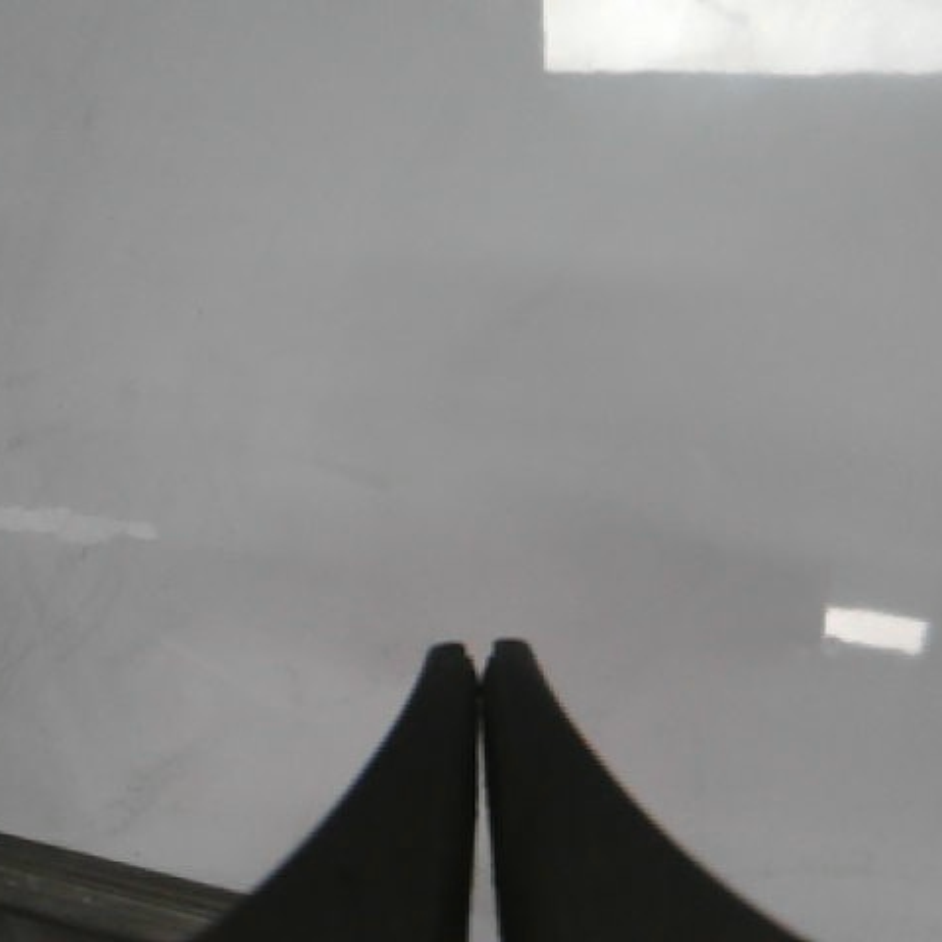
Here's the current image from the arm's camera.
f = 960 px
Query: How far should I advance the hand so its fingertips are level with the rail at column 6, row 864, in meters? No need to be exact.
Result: 0.13 meters.
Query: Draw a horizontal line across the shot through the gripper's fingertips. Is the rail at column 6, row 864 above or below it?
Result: Below.
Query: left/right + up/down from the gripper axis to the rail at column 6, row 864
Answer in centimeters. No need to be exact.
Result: 14 centimeters left / 14 centimeters down.
